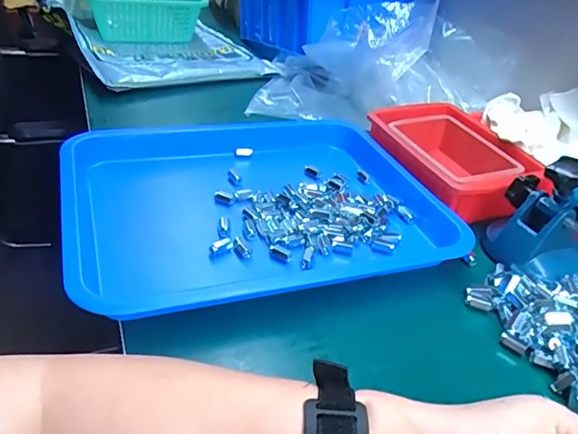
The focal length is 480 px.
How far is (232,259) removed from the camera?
0.462m

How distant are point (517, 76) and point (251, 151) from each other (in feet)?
1.293

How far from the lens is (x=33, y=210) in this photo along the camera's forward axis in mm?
971

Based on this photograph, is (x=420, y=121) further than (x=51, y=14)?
No

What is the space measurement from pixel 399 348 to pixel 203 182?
296mm

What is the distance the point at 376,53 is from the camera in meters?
0.732

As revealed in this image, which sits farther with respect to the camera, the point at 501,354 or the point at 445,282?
the point at 445,282

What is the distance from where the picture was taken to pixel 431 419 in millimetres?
267

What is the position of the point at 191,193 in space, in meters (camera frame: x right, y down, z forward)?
(-0.112, -0.027, 0.553)

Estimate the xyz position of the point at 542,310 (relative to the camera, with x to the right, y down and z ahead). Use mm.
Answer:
(218, 81, 424)

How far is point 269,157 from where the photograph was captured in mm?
641

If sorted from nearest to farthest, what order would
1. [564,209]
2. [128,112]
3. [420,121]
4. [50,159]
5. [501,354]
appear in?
1. [501,354]
2. [564,209]
3. [420,121]
4. [128,112]
5. [50,159]

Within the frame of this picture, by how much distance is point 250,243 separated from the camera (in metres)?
0.480

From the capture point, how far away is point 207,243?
18.33 inches

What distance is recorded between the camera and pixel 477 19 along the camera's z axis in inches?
29.85

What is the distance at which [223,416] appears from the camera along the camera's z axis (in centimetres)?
26.2

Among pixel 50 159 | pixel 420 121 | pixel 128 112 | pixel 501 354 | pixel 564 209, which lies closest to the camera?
pixel 501 354

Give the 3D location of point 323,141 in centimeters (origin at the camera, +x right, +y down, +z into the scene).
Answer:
(4.6, -10.2, 66.0)

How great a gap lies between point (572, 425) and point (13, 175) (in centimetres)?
96.9

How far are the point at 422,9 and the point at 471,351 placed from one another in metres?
0.510

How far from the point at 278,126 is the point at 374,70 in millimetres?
216

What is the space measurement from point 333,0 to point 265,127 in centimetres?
29.3
